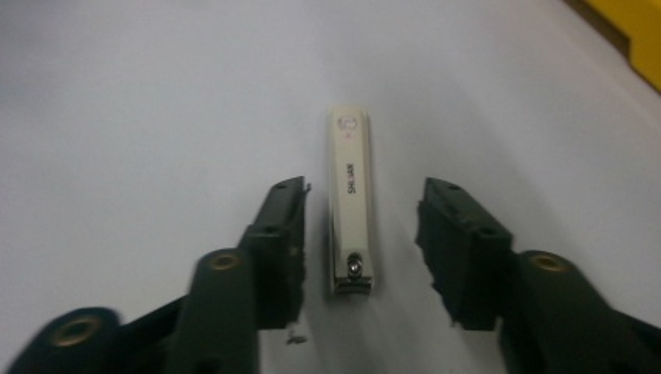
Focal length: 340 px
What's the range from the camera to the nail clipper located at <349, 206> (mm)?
around 109 millimeters
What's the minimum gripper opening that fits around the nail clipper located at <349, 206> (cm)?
around 1.3 centimeters
